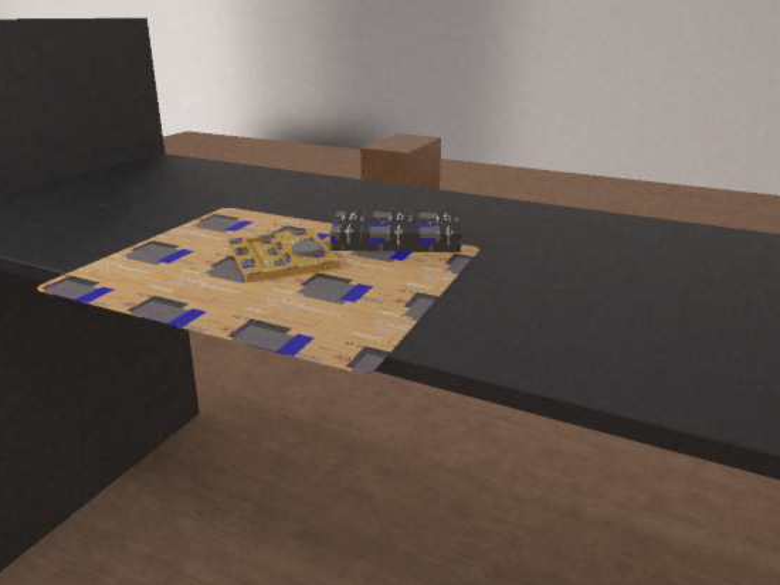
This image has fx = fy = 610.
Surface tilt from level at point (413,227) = 2 deg
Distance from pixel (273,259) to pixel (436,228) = 28.0 cm
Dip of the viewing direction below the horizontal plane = 25 deg
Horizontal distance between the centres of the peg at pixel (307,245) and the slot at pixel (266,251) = 6.8 cm
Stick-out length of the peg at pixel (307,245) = 0.9 cm
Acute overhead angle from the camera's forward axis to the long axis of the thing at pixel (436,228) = 88 deg
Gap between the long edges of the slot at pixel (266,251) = 4.1 cm
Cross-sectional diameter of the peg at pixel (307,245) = 5.0 cm
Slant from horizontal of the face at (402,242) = 90 deg
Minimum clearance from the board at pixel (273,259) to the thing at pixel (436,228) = 0.9 cm
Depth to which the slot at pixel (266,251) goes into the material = 0.8 cm
